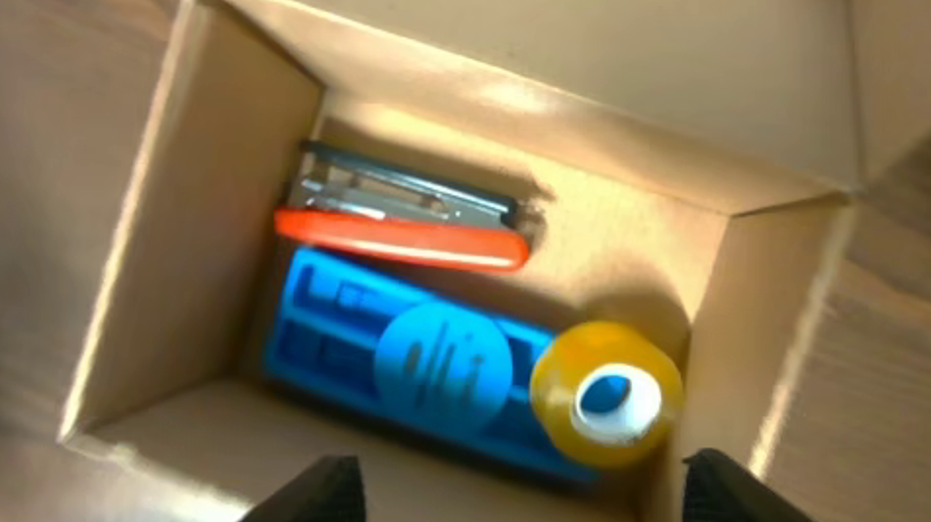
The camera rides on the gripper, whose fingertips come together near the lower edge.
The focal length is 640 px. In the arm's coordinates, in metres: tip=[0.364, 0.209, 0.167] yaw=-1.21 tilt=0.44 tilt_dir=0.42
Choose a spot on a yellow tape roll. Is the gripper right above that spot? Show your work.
Yellow tape roll: pixel (599, 352)
Going straight down, the gripper lands at: (530, 355)
Offset right in the picture ~ 0.026 m
Offset up in the picture ~ 0.003 m
Picture right, in the arm's axes = (cos(yaw), sin(yaw)) = (cos(-1.21), sin(-1.21)) = (0.353, -0.936)
Picture up, in the arm's axes = (-sin(yaw), cos(yaw)) = (0.936, 0.353)
Move = offset right * picture right + offset up * picture up = 0.026 * (0.353, -0.936) + 0.003 * (0.936, 0.353) = (0.012, -0.023) m
New position = tip + move = (0.364, 0.209) + (0.012, -0.023) = (0.376, 0.186) m
Distance to move = sqrt(0.012**2 + (-0.023)**2) = 0.026 m
Lined up (within 0.02 m)? 0.026 >= 0.02, so no
